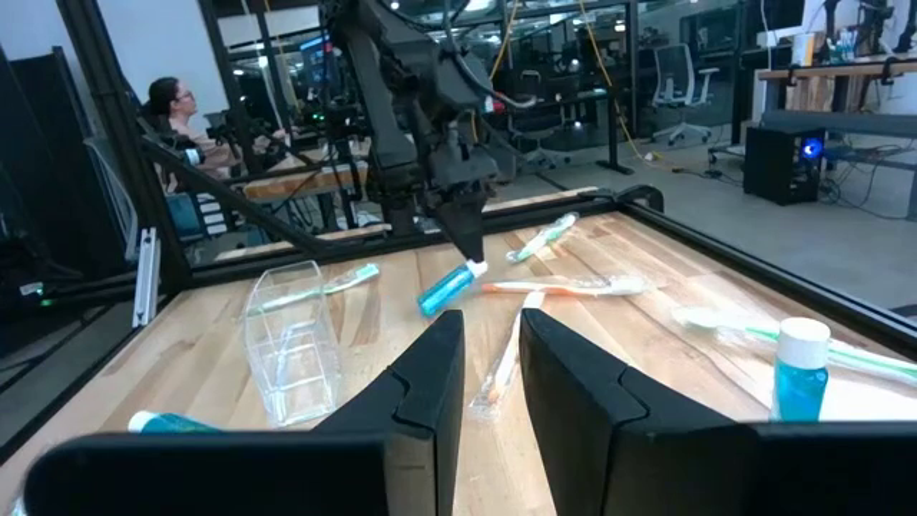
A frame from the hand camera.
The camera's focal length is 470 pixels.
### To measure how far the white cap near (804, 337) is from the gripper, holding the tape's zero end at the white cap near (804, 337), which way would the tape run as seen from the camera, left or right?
left

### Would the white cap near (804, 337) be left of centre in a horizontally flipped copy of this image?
yes

